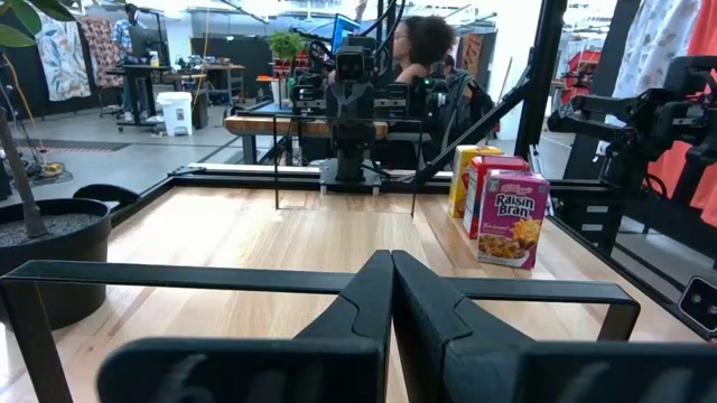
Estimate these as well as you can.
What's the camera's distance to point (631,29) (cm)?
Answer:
336.3 centimeters.
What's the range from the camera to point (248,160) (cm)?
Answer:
195.2 centimeters.
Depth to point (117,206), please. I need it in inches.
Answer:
23.6 inches.
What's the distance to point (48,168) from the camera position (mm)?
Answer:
3783 millimeters.
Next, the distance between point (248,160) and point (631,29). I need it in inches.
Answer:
146.4 inches.
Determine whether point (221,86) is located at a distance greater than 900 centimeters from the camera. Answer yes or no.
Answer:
No.
